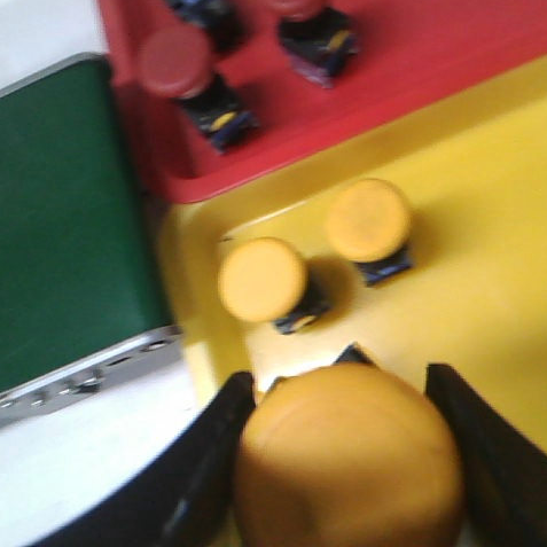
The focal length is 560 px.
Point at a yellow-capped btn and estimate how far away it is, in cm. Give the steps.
Position in the image: (348, 461)
Endpoints: (237, 454), (459, 454)
Size in the image = 459 - 237 = 222 px
Real size: about 3.4 cm
Distance from the camera = focal length * real size / size in the image = 560 * 3.4 / 222 = 8.6 cm
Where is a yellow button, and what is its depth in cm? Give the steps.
Position in the image: (368, 220)
Endpoints: (338, 252), (400, 190)
Size in the image = sqrt((400 - 338)^2 + (252 - 190)^2) = 88 px
Real size: about 3.9 cm
Distance from the camera = focal length * real size / size in the image = 560 * 3.9 / 88 = 24.8 cm
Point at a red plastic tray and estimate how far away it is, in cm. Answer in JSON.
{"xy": [427, 47], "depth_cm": 34.0}
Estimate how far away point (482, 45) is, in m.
0.334
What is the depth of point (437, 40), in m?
0.339
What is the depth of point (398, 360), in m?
0.308
